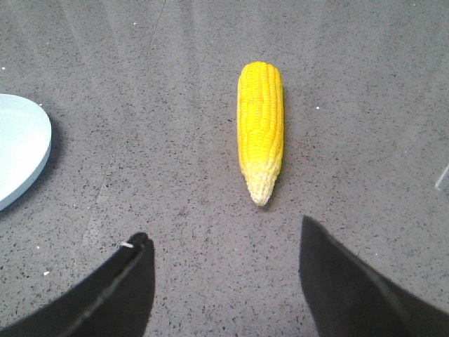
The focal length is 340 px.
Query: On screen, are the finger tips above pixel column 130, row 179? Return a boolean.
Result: False.
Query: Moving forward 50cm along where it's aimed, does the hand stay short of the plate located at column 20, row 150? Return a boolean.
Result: false
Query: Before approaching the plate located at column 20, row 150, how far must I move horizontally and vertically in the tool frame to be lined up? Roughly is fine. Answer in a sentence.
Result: The alignment correction needed for the plate located at column 20, row 150 in the tool frame is 22cm left and 5cm down.
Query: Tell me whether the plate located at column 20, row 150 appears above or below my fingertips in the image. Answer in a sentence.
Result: The plate located at column 20, row 150 appears above the fingertips in the image.
